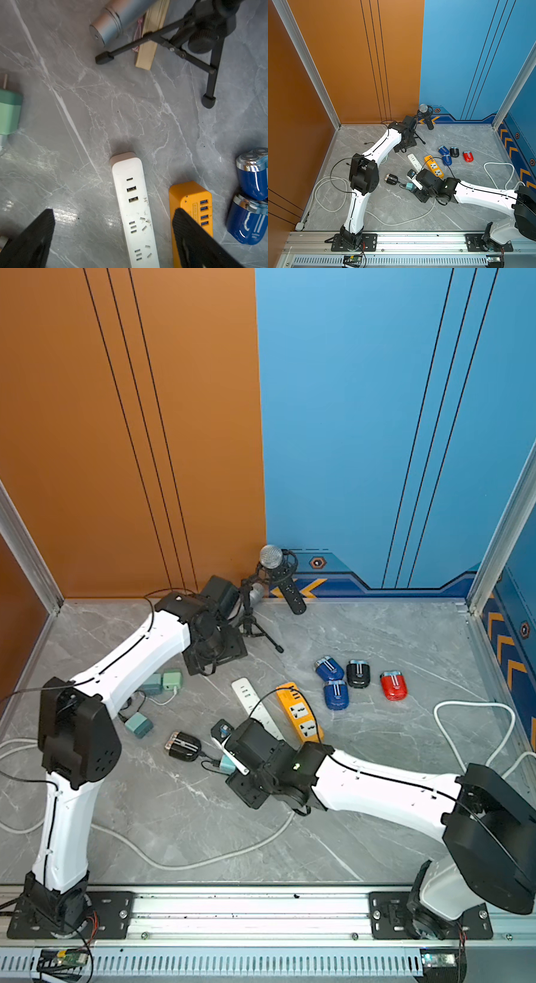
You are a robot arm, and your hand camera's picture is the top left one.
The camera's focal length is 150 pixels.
Q1. Work out how far the black microphone tripod seen at column 195, row 46 is from the point at column 85, row 190. [m] Round it.
A1. 0.20

Q2. Would you say the point at column 85, row 190 or the black microphone tripod seen at column 195, row 46 is farther from the camera?
A2. point at column 85, row 190

Q3. Can you tell how far the point at column 21, row 83 is from the camera? [m] Round it.
A3. 0.17

Q4. I'm trying to figure out if the point at column 100, row 34 or the point at column 84, row 103 is closer to the camera. Which?
A4. point at column 100, row 34

Q5. Tell me if the point at column 188, row 173 is beyond 0.4 m from the camera. Yes or no?
A5. No

Q6. What is the distance between the camera and the point at column 264, row 104? [m] Round it.
A6. 0.28

Q7. Compute the depth of the point at column 237, row 129 in camera coordinates. [m] Round it.
A7. 0.27

